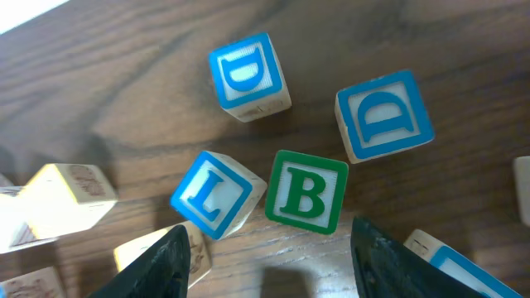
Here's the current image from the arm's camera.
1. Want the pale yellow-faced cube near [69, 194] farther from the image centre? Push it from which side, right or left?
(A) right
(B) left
(A) right
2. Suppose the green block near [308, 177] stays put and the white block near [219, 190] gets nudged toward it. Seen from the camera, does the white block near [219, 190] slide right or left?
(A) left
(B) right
(B) right
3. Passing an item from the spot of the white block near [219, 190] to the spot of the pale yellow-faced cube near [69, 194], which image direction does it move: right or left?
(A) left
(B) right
(A) left
